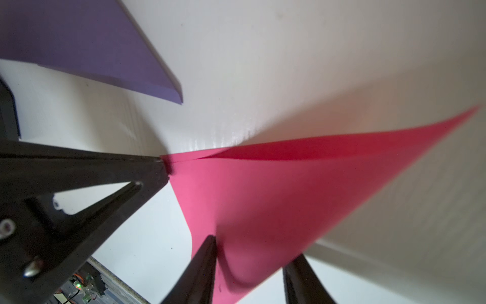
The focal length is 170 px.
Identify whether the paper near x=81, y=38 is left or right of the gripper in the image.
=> left
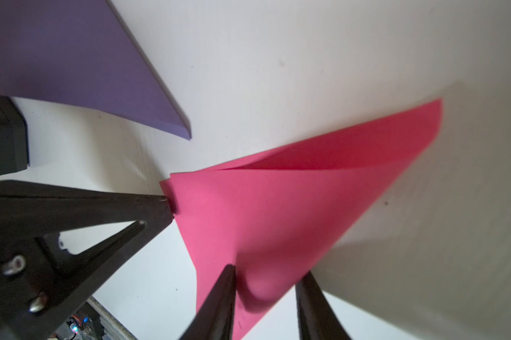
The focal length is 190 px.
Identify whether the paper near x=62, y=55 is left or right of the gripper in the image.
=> left
